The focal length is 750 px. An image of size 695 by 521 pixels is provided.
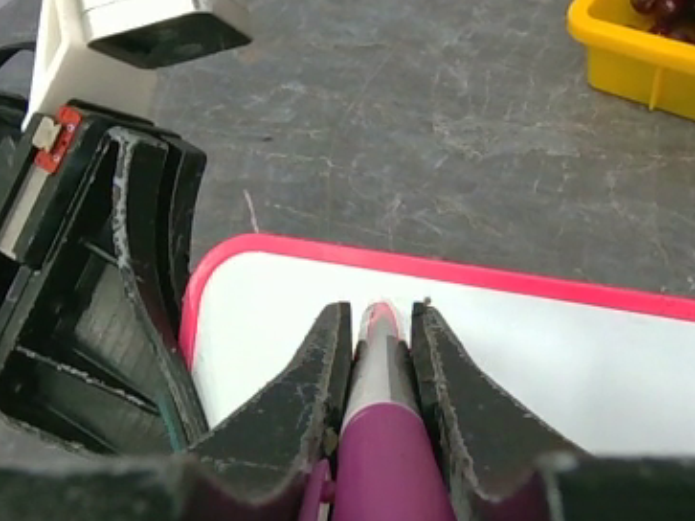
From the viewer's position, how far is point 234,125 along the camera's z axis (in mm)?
530

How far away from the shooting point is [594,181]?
1.451ft

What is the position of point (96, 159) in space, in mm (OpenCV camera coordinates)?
(-75, -31, 230)

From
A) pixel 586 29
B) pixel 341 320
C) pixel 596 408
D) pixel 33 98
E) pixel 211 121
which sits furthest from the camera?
pixel 211 121

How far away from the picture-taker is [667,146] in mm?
444

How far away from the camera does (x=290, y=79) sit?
544 mm

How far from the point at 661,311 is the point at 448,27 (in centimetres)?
39.5

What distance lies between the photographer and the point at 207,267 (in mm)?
244

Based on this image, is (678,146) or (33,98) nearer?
(33,98)

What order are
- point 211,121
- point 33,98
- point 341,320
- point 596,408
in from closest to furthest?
point 341,320 → point 596,408 → point 33,98 → point 211,121

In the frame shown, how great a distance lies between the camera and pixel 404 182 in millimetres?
470

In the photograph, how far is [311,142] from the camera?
50.6 centimetres

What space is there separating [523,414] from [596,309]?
0.117m

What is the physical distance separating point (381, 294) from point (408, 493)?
15.0 cm

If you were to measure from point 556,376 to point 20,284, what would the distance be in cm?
16.3

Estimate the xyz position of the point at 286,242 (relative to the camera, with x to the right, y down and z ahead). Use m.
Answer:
(-0.019, -0.006, 0.236)

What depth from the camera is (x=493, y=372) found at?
0.211 metres

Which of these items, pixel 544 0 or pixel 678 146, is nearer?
pixel 678 146

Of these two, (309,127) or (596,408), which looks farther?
(309,127)

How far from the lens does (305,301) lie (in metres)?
0.233

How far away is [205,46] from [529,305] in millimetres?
135

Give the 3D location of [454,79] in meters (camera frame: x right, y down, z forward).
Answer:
(0.075, -0.126, 0.511)

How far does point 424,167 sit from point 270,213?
0.102 meters
